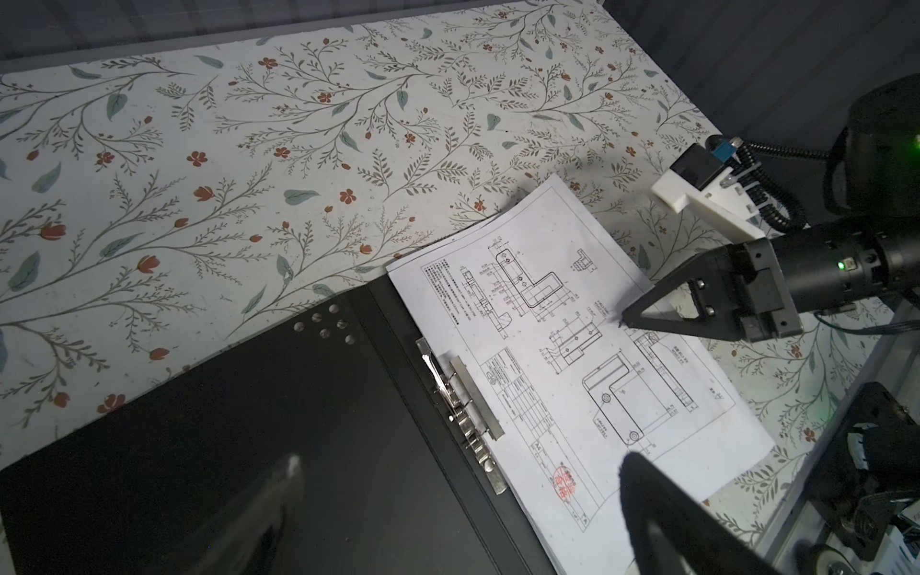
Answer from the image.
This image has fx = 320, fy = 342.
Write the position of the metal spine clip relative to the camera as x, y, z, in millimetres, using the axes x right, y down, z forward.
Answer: (3, 98, 274)
